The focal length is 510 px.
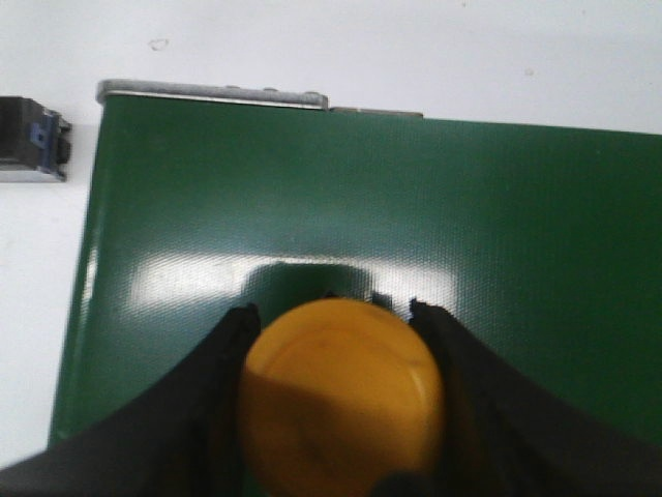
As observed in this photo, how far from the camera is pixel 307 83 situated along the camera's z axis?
24.7cm

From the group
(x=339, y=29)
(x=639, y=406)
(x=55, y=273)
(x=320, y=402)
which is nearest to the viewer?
(x=320, y=402)

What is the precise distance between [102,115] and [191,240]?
0.05 metres

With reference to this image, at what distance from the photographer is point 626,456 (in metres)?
0.06

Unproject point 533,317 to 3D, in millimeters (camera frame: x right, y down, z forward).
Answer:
(65, 29, 164)

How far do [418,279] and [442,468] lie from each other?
0.07 meters

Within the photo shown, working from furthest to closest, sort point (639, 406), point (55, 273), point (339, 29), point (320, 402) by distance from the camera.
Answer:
point (339, 29) > point (55, 273) > point (639, 406) > point (320, 402)

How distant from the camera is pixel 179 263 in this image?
0.17 metres

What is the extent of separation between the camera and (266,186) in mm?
169

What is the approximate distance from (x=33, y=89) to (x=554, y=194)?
9.29 inches

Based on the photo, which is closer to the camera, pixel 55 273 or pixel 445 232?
pixel 445 232

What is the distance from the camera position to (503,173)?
0.17m

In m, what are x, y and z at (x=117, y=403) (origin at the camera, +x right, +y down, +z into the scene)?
(-0.067, 0.055, 0.159)

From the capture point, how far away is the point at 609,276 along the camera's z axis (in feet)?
0.54

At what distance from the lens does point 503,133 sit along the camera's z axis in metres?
0.17

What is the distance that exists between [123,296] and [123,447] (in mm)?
106

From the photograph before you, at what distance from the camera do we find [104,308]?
0.538ft

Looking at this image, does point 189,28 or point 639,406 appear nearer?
point 639,406

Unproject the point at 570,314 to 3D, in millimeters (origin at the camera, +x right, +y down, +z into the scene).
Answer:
(77, 28, 164)

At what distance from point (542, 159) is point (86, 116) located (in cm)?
20.3

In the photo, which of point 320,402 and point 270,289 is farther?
point 270,289

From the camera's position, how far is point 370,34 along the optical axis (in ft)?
0.83

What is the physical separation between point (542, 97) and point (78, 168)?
0.734 ft
